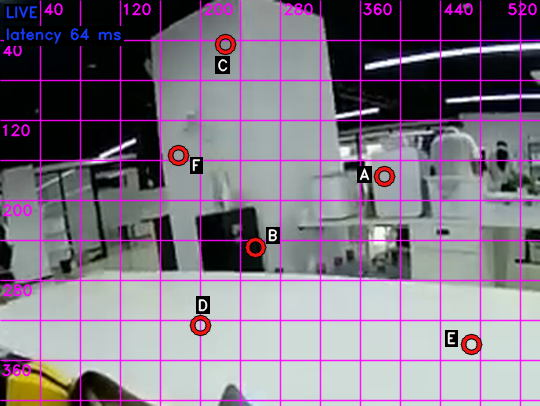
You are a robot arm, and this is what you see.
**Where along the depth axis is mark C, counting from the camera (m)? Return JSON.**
{"result_m": 2.92}

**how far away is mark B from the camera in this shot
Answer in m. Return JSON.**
{"result_m": 2.73}

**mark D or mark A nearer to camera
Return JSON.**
{"result": "mark D"}

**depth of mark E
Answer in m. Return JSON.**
{"result_m": 0.53}

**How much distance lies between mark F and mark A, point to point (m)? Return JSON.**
{"result_m": 1.60}

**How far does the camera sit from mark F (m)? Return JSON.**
{"result_m": 3.23}

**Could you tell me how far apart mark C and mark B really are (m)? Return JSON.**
{"result_m": 1.47}

